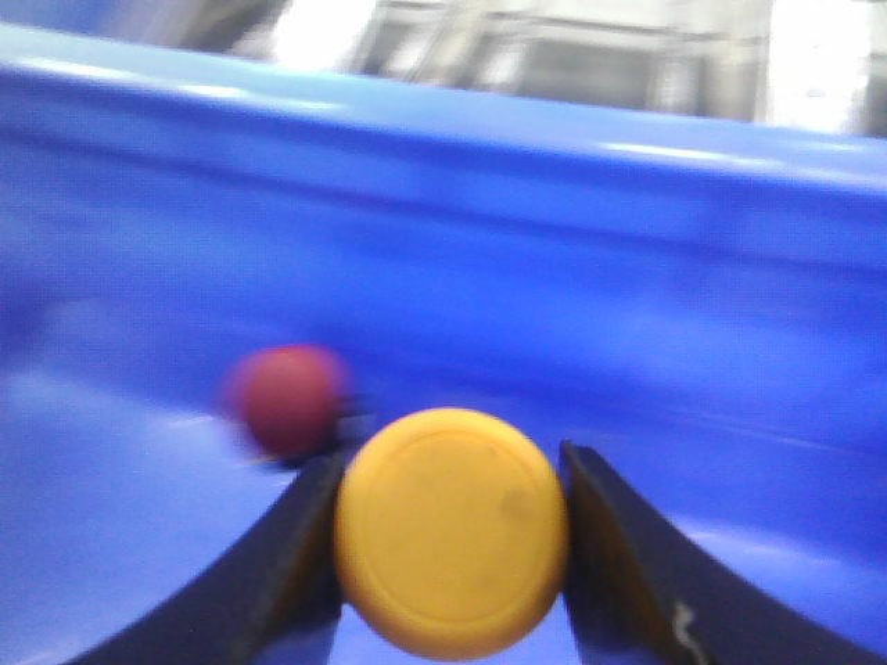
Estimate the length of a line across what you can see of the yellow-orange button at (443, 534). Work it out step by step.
Physical size ~ 3.4 cm
Edge pixels: (334, 534), (567, 534)
Size in the image = 567 - 334 = 233 px
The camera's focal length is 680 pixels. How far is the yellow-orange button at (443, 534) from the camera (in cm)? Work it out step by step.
Distance from the camera = focal length * physical size / size in the image = 680 * 3.4 / 233 = 9.9 cm
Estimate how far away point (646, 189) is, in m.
0.160
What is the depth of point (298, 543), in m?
0.085
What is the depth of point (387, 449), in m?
0.103
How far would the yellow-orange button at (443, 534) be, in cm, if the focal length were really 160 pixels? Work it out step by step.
Distance from the camera = focal length * physical size / size in the image = 160 * 3.4 / 233 = 2.3 cm
